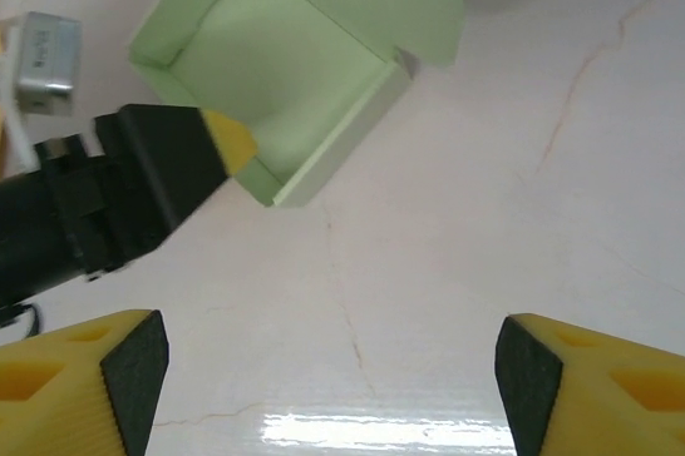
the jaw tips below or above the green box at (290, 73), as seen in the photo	below
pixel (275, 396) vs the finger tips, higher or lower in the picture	lower
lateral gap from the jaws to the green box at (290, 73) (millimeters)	left by 26
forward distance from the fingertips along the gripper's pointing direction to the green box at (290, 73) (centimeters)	24.0
